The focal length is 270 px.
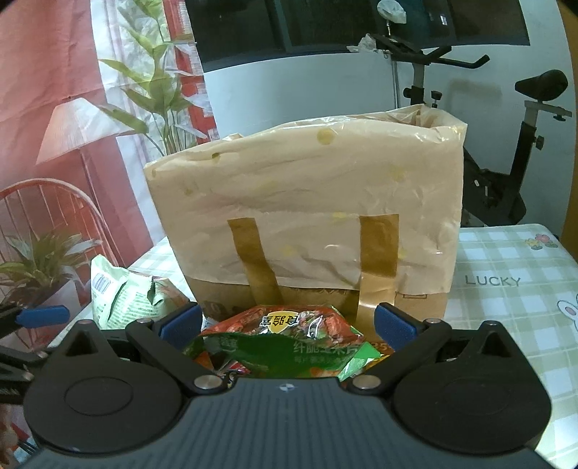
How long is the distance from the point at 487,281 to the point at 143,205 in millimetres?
757

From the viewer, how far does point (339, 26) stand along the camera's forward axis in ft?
4.115

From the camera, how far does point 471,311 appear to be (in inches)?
10.30

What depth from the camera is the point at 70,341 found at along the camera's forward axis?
6.2 cm

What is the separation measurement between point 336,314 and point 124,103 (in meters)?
0.702

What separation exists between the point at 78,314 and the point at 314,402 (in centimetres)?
60.1

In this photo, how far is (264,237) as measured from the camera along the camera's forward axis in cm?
22.3

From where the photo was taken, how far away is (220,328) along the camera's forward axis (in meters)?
0.206

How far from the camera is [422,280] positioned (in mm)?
189

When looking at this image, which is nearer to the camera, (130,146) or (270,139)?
(270,139)

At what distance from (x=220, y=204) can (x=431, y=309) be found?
0.202 metres

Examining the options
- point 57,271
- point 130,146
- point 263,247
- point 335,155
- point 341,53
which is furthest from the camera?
point 341,53

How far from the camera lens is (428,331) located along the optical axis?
77mm

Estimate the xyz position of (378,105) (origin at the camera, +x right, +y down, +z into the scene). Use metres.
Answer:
(0.546, -0.787, 1.397)

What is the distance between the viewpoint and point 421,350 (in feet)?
0.218

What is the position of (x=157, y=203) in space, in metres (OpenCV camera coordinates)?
(-0.135, -0.036, 0.259)
